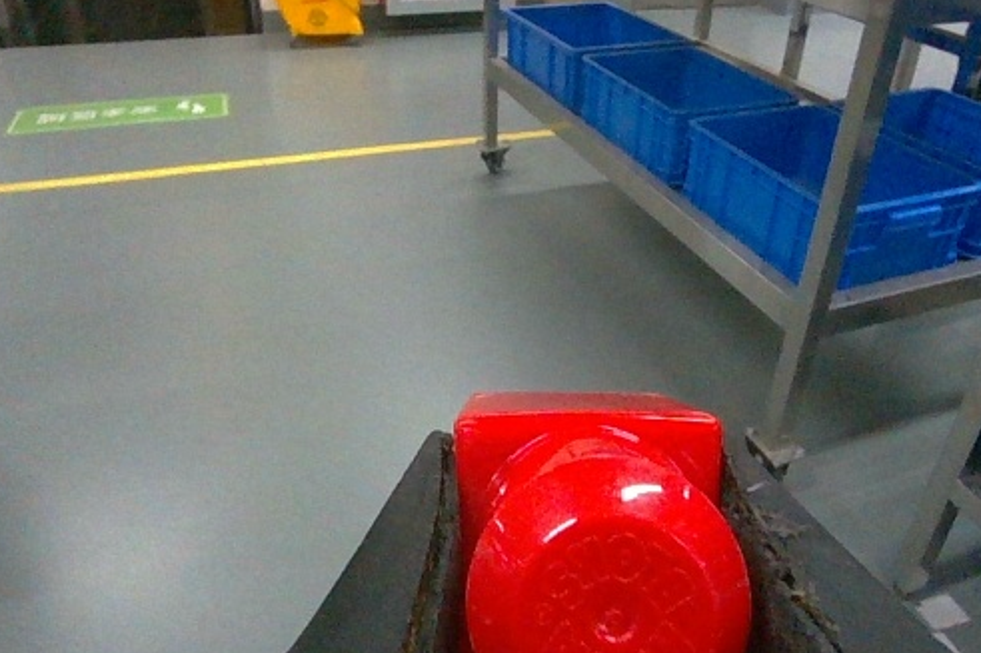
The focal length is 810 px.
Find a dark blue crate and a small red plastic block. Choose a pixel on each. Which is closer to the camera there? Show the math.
Dark blue crate: pixel (910, 202), depth: about 129.3 cm
Small red plastic block: pixel (608, 608), depth: about 7.1 cm
Depths: 7.1 < 129.3
Closer: small red plastic block
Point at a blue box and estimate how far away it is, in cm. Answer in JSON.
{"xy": [558, 54], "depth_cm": 208.1}
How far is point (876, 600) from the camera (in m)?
0.07
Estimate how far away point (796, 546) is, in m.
0.07
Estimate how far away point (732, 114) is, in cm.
163.9
